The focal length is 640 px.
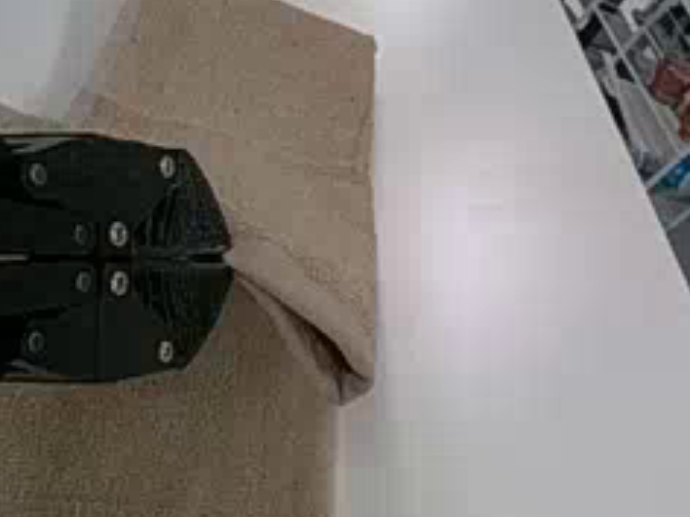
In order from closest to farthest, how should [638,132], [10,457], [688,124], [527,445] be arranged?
[10,457] < [527,445] < [688,124] < [638,132]

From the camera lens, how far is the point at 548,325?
44.8 cm

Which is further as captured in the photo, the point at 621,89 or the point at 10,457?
the point at 621,89

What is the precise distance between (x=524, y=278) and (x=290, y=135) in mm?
200

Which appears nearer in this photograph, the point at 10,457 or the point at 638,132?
the point at 10,457

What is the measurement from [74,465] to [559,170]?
456 millimetres

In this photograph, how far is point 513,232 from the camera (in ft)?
1.623

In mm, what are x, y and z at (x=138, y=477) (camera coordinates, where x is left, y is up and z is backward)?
(86, -94, -287)

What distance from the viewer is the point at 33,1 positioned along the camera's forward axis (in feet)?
1.447

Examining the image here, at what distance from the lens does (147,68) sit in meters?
0.427

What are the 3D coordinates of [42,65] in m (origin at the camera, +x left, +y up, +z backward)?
(0.181, 0.117, -0.414)

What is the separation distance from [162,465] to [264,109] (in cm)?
24.7

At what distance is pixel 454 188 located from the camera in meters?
0.501

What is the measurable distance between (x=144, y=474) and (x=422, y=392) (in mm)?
160

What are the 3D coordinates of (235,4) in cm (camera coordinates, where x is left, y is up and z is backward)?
(7.9, 18.9, -48.6)

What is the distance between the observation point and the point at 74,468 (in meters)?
0.283

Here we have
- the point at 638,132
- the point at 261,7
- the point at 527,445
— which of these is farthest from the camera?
the point at 638,132

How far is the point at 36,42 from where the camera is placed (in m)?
0.423

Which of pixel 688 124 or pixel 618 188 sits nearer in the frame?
pixel 618 188

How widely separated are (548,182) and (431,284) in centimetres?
19.0

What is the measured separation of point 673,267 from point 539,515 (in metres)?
0.301

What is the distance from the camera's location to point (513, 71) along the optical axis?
641 millimetres

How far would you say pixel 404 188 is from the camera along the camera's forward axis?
1.574ft
